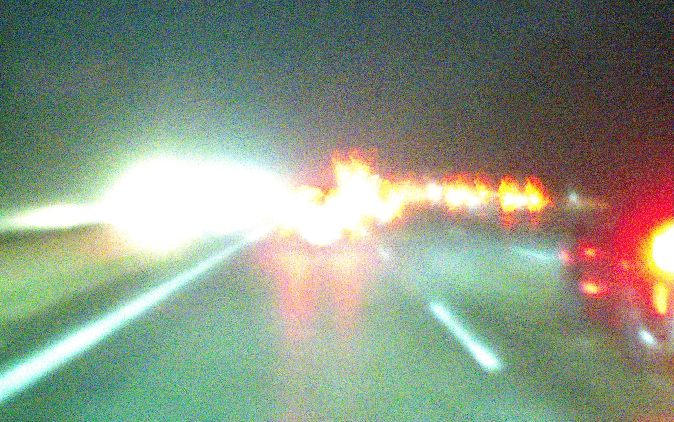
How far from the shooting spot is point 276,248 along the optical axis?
2881 centimetres

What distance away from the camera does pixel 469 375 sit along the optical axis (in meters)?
10.4

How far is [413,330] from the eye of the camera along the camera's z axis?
1371cm

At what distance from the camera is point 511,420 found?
827 centimetres

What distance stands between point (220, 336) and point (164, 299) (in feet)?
15.1

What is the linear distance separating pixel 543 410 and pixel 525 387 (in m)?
1.16

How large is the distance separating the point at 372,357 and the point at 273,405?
9.94ft

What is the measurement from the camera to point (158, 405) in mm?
8743

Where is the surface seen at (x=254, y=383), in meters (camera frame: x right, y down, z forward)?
(-0.66, 1.44, 9.88)

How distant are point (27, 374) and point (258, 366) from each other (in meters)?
2.01

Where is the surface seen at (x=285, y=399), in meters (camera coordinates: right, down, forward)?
(-0.37, 1.44, 9.05)

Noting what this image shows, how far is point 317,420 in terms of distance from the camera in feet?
27.0

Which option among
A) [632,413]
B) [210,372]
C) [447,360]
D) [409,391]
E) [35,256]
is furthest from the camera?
[35,256]

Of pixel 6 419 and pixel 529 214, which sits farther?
pixel 529 214

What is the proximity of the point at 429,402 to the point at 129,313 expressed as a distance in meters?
7.09

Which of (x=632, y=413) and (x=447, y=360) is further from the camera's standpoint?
(x=447, y=360)

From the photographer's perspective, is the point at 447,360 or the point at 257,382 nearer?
the point at 257,382

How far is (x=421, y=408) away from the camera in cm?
879

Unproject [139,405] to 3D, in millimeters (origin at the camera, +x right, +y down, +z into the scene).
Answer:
(-1419, 1433, 8735)

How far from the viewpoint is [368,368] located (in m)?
10.7

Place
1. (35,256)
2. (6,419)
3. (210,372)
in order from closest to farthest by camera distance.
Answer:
(6,419), (210,372), (35,256)

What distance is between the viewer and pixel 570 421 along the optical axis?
322 inches

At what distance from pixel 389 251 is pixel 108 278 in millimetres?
10660
